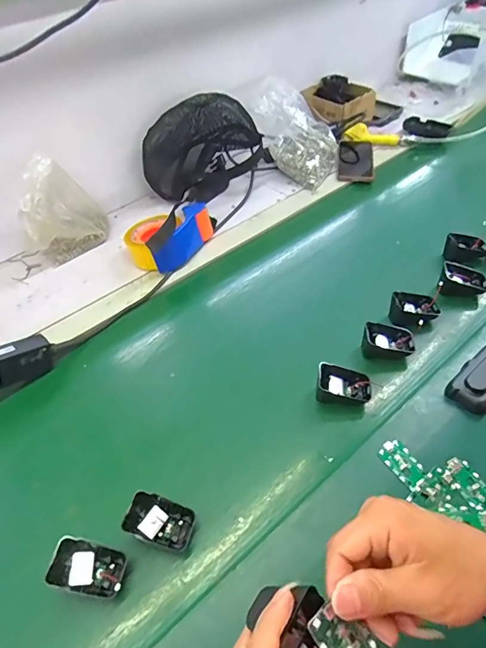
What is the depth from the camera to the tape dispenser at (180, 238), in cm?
75.2
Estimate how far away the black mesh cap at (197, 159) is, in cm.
87.2
